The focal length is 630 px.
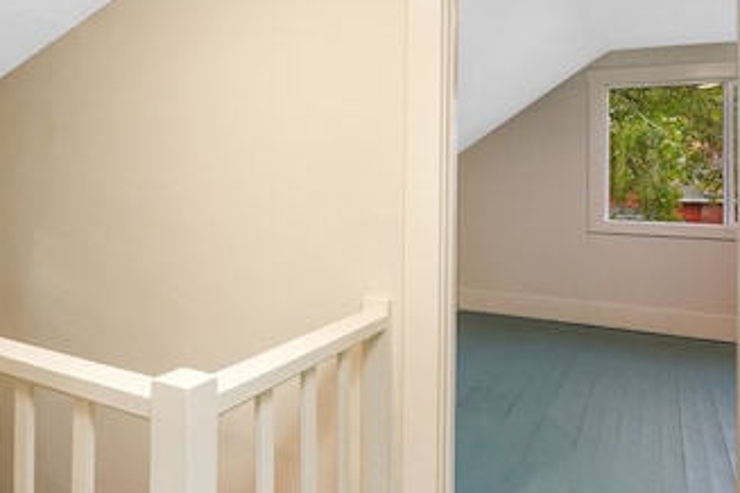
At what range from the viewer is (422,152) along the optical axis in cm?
176

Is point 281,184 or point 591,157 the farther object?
point 591,157

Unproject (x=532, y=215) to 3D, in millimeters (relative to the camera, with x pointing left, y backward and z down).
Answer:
(-1210, -5027, -266)

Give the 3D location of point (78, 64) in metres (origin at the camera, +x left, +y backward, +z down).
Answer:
(1.25, -2.46, -0.78)

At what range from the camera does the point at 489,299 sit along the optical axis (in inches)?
204

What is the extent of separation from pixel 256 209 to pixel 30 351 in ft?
2.96

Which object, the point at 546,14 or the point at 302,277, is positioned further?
the point at 546,14

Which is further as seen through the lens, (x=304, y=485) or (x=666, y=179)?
(x=666, y=179)

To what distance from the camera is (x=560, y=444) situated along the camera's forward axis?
2.76m

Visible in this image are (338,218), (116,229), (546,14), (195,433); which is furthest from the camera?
(546,14)

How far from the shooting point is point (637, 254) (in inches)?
187

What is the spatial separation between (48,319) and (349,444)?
5.30ft

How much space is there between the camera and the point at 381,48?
5.87 feet

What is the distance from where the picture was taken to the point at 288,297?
2.04 metres

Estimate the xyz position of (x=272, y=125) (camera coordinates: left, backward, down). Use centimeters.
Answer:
(32, -199, -40)

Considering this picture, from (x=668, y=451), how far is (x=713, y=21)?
8.43 feet

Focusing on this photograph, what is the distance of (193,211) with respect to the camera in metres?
2.20

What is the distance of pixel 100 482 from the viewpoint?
263 centimetres

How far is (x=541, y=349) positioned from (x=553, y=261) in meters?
1.02

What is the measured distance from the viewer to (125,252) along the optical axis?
7.96 ft

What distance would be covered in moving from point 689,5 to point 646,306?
2083 millimetres

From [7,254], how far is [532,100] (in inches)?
145

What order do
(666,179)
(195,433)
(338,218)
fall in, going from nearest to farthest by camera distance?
1. (195,433)
2. (338,218)
3. (666,179)
